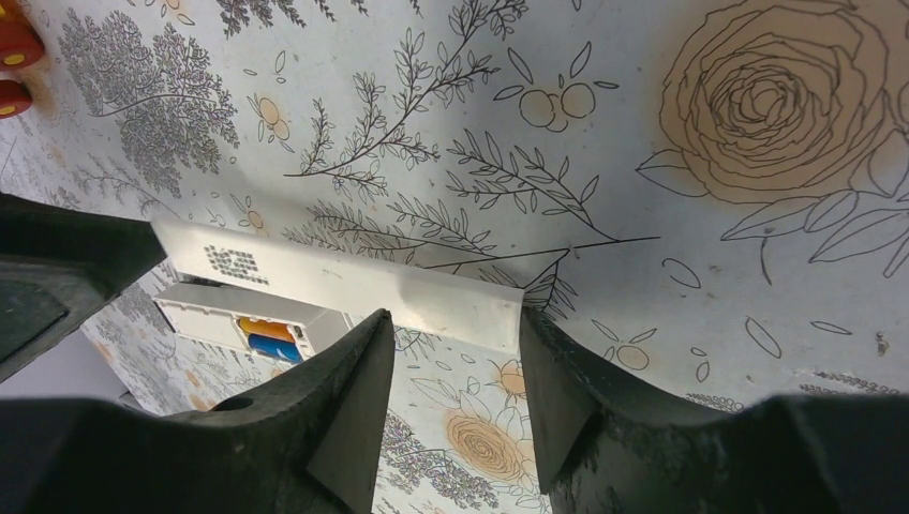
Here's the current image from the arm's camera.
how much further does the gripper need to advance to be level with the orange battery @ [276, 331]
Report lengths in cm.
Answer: The approach depth from the fingertips to the orange battery @ [276, 331] is about 2.8 centimetres.
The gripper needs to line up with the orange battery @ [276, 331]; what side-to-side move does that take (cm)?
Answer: The left/right gap between the gripper fingers and the orange battery @ [276, 331] measures 8.1 centimetres left.
